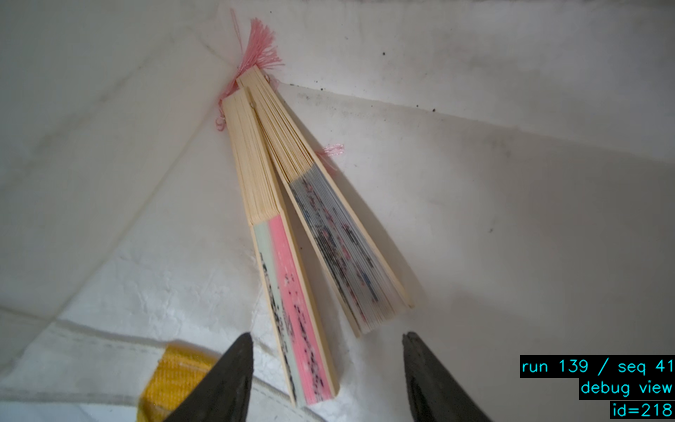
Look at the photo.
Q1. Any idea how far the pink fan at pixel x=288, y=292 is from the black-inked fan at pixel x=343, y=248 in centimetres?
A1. 4.5 centimeters

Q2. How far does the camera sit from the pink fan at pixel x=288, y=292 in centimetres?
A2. 15.3 centimeters

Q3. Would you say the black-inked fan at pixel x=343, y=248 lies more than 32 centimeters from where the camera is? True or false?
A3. false

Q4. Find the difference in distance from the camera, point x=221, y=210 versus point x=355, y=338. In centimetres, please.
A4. 3.7 centimeters

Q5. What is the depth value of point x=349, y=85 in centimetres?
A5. 19.0 centimeters

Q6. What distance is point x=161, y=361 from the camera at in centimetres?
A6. 16.5 centimeters

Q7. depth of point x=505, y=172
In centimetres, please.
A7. 16.1 centimeters

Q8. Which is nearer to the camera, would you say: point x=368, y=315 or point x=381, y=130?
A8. point x=368, y=315

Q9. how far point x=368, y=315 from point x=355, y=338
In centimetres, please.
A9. 1.6 centimeters

